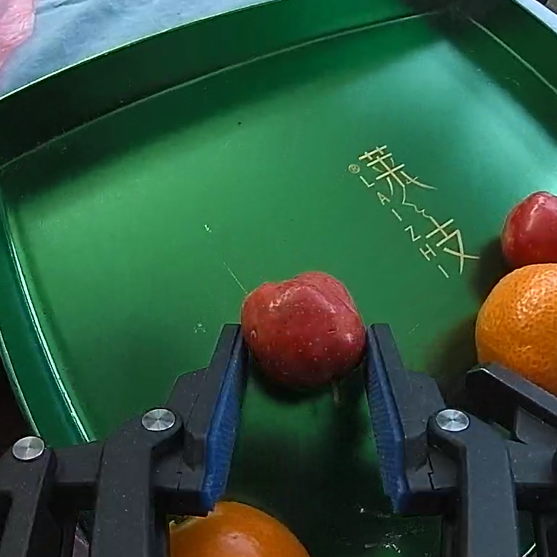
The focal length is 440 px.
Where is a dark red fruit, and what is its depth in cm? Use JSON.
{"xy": [303, 328], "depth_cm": 10.3}
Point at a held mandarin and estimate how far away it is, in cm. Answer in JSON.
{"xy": [543, 328], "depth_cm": 10.7}
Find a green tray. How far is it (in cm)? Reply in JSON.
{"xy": [157, 186], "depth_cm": 15.8}
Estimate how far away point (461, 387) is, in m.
0.132
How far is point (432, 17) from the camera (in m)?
0.246
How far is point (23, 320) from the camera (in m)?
0.115
